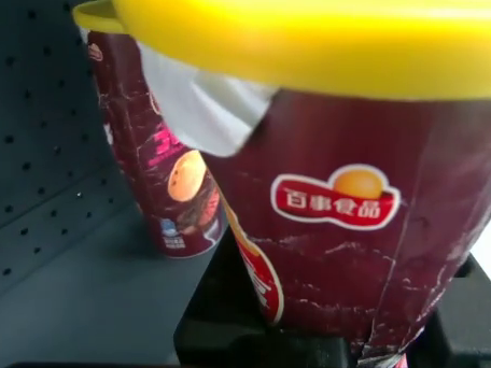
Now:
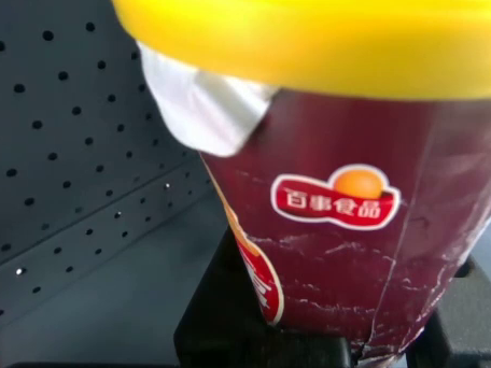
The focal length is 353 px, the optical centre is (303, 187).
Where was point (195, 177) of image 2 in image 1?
[112, 184]
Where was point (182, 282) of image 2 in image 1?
[104, 295]
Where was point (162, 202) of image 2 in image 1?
[79, 213]
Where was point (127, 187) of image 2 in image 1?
[31, 201]
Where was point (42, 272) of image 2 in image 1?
out of view
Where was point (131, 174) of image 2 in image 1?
[34, 187]
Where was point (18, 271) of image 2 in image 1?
out of view
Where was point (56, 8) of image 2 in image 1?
out of view
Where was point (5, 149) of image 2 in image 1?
out of view
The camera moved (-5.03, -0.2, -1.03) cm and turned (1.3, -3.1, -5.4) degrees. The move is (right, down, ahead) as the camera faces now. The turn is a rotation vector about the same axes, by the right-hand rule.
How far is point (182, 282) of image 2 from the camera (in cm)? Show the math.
In image 1: (104, 295)
Lens distortion: small
Corrected for the turn = (104, 295) rotated by (-1.3, 3.1, 5.4) degrees = (118, 283)
Disparity in x = 118 - 182 = -64 px
Pixels from centre = 118 - 303 = -185 px
Depth = (focal length × move right - pixels from centre × move ahead) / disparity = (353 × (-5.03) - (-185) × (-1.03)) / (-64) = (-1775.59 - 190.55) / (-64) = -1966.14 / (-64) = 30.7 cm
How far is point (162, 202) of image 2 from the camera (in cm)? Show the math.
In image 1: (79, 213)
Lens distortion: small
Corrected for the turn = (79, 213) rotated by (-1.3, 3.1, 5.4) degrees = (103, 200)
Disparity in x = 103 - 162 = -59 px
Pixels from centre = 103 - 303 = -200 px
Depth = (focal length × move right - pixels from centre × move ahead) / disparity = (353 × (-5.03) - (-200) × (-1.03)) / (-59) = (-1775.59 - 206) / (-59) = -1981.59 / (-59) = 33.6 cm
